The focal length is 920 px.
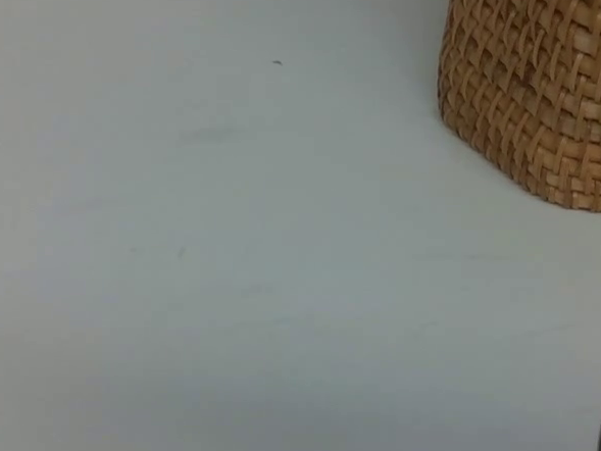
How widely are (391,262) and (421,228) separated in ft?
0.060

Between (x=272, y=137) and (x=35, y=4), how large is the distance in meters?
0.120

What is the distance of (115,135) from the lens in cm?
31.3

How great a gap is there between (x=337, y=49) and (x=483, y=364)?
0.155 m

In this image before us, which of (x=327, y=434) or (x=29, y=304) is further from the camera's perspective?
(x=29, y=304)

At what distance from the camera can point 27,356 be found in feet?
0.810

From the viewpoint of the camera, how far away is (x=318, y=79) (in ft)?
1.115

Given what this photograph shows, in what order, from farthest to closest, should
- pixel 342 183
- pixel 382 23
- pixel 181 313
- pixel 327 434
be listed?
pixel 382 23 > pixel 342 183 > pixel 181 313 > pixel 327 434

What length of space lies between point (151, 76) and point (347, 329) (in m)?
0.134

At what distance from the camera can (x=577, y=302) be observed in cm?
26.4

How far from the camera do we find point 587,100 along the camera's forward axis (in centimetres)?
26.5

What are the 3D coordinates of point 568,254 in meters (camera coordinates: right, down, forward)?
(0.083, 0.009, 0.278)

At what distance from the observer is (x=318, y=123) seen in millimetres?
321

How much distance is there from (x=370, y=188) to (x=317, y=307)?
0.054 meters

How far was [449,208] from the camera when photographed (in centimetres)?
29.2

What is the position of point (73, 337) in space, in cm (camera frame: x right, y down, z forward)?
(-6.0, 3.0, 25.2)

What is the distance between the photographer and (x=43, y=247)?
0.275 m

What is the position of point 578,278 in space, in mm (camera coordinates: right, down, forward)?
(83, 16, 271)

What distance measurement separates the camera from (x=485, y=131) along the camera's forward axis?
30.3 centimetres

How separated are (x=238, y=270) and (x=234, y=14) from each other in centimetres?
13.9

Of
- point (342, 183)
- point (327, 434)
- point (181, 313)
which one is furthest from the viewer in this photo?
point (342, 183)

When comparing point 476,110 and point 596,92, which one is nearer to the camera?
point 596,92

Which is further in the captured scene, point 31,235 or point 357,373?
point 31,235
